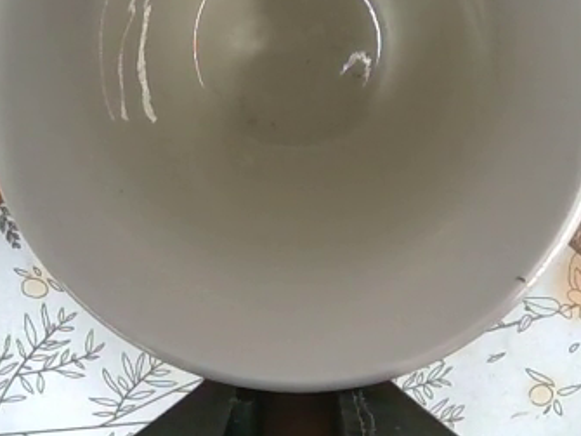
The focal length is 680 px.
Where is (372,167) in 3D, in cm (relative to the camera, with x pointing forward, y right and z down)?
(12.6, 1.5, -0.9)

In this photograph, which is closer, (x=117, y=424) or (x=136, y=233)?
(x=136, y=233)

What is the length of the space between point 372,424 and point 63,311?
149mm

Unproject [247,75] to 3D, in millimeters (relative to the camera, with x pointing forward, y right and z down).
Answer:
(135, -8, -28)

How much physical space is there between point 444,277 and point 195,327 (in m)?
0.038

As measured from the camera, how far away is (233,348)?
0.328 ft

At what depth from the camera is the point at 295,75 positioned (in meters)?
0.136

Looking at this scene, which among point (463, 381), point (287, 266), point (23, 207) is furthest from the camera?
point (463, 381)

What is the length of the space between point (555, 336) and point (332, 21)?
0.134m

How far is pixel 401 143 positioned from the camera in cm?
12.4

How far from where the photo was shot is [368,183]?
124 millimetres

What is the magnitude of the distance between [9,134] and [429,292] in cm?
6.2

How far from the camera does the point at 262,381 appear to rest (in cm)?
9.8

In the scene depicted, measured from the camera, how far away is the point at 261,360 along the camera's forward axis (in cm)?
9.9

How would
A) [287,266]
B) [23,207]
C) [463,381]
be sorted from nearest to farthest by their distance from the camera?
[23,207]
[287,266]
[463,381]

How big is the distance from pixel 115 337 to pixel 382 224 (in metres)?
0.127

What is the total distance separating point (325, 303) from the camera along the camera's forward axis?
10.6 centimetres

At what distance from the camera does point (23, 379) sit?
21.7 centimetres

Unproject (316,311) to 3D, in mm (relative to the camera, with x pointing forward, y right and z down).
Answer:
(105, 4, 15)

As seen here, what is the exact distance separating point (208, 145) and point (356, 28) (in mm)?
36

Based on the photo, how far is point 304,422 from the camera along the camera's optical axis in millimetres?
118

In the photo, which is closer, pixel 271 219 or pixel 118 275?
pixel 118 275
